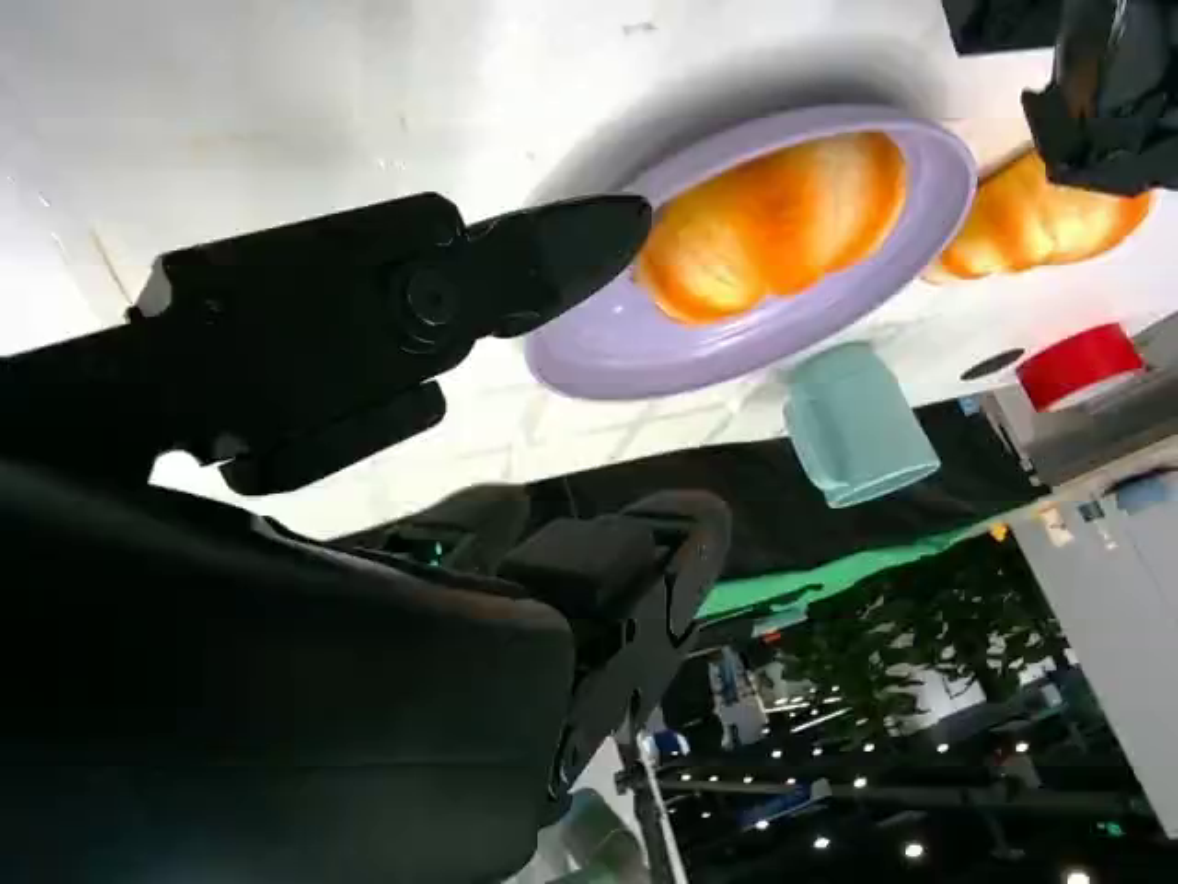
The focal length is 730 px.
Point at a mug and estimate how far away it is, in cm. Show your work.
Pixel: (860, 442)
Opposite edges: (797, 452), (904, 399)
Size in pixels = sqrt((904 - 797)^2 + (452 - 399)^2) = 119 px
Actual size ≈ 8.0 cm
Depth = focal length * actual size / size in pixels = 730 * 8.0 / 119 = 49.1 cm
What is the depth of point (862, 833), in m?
4.51
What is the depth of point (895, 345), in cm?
52.1
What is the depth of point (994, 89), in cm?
27.1
